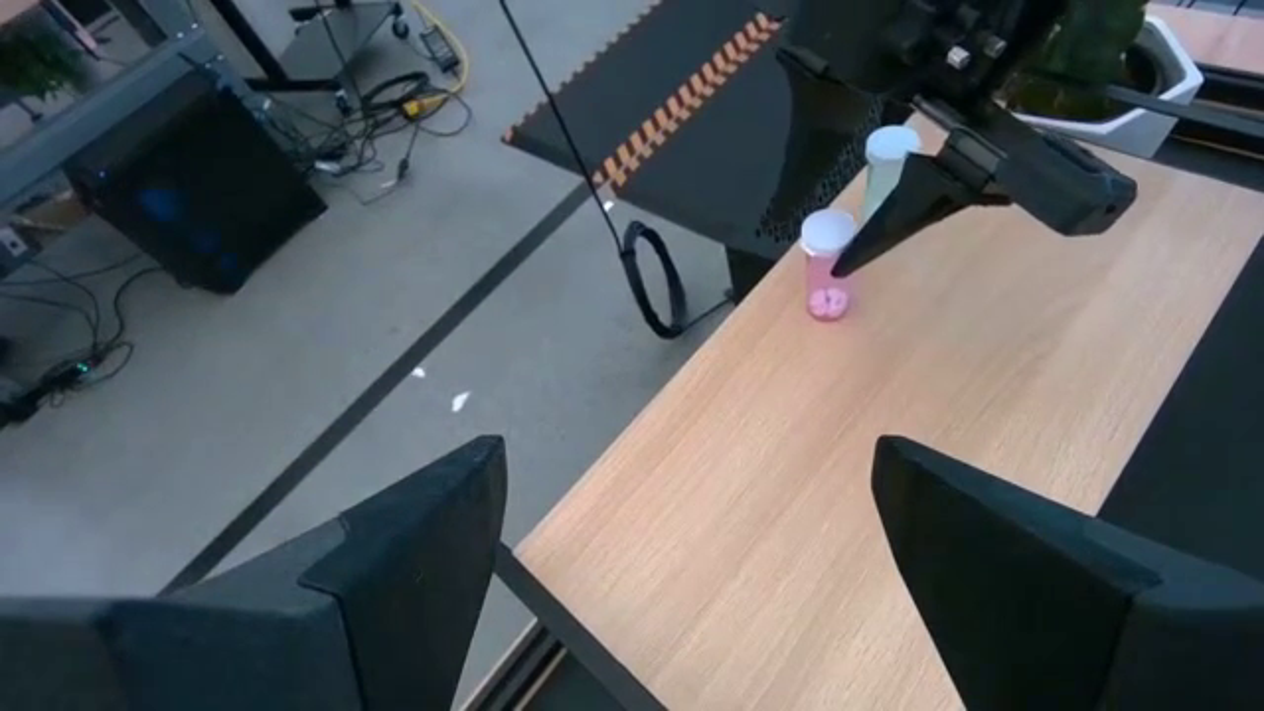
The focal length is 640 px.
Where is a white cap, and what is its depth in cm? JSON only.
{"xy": [879, 149], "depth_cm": 32.7}
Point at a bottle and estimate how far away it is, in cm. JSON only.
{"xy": [826, 234], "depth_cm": 30.9}
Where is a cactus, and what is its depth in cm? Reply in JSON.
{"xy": [1095, 32], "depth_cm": 38.2}
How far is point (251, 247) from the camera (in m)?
2.11
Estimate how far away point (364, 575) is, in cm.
6.4
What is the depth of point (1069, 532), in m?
0.07
